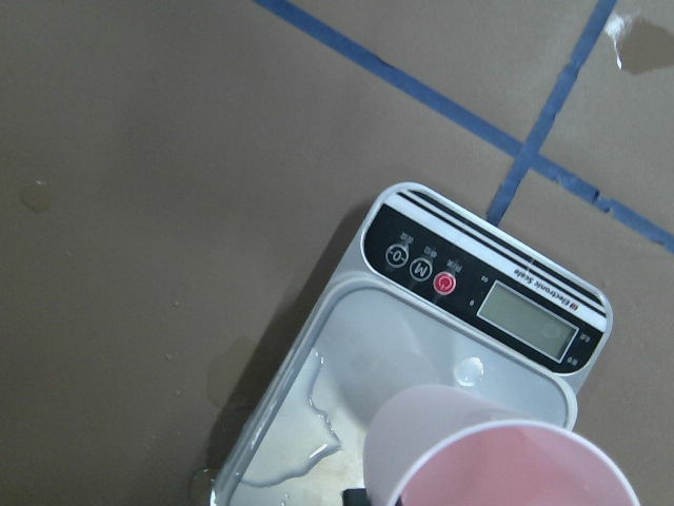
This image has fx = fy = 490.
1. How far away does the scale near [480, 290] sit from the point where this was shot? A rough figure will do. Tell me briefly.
It's roughly 257 millimeters from the lens.
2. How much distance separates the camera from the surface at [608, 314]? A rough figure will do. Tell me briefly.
The surface at [608, 314] sits about 268 millimeters away.
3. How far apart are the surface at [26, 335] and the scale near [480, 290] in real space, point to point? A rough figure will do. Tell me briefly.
Close to 239 millimeters.
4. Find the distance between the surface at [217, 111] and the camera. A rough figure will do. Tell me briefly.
Estimated at 261 millimeters.
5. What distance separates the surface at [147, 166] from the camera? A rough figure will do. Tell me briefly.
Looks like 259 millimeters.
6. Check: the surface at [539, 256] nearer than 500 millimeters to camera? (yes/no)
yes
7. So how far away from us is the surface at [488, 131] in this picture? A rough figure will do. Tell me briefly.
About 272 millimeters from the camera.
